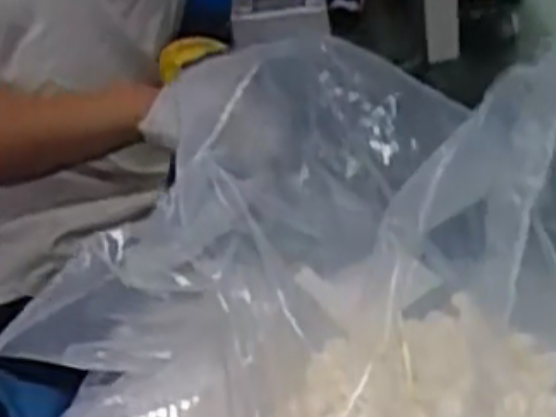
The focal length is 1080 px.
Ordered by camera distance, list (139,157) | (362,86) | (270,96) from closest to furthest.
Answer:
(362,86) → (270,96) → (139,157)

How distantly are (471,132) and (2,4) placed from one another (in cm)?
60.6

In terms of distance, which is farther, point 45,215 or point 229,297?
point 45,215

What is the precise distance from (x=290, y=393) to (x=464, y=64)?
765 mm

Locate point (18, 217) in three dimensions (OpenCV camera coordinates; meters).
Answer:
(-0.249, 0.010, 1.070)

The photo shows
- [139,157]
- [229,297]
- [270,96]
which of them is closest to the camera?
[229,297]

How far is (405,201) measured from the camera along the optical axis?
0.495 m

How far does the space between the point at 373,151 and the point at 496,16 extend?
0.634 meters

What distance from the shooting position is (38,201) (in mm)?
1076

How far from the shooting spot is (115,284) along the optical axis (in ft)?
1.674

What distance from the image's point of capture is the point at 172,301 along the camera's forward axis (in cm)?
50.2

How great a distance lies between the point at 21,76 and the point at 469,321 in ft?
2.087

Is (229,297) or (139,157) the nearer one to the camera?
(229,297)

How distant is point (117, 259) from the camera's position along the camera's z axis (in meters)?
0.521

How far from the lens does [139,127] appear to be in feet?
3.107

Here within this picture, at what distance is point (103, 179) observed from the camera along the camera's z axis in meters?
1.082

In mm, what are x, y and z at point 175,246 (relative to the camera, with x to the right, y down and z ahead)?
(-46, 18, 501)

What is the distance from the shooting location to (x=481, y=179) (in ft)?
1.745

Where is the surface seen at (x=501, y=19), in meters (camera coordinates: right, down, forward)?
(0.235, -0.197, 1.133)

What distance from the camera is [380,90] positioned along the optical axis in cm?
53.4

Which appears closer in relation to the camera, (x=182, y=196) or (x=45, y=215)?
(x=182, y=196)

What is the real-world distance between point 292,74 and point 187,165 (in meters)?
0.101

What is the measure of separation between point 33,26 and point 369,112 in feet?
1.766
